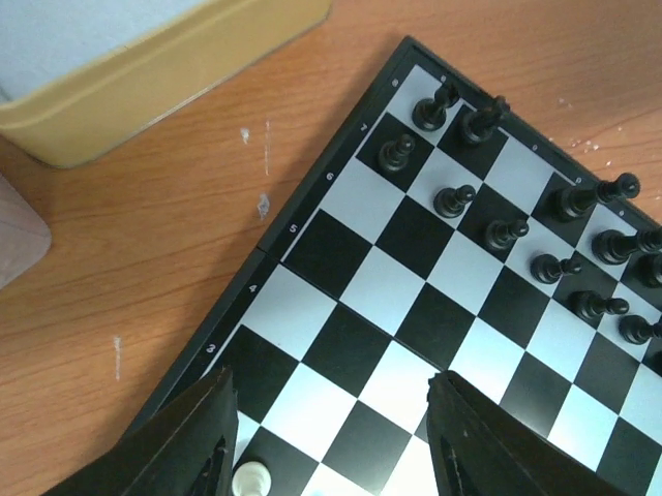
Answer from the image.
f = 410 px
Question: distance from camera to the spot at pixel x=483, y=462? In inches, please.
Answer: 2.7

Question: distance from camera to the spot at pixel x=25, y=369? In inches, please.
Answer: 6.9

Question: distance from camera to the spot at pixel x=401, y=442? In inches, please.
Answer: 7.3

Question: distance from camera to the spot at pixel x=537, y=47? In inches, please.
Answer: 9.9

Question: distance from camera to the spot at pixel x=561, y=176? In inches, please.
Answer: 8.8

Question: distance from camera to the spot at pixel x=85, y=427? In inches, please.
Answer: 6.9

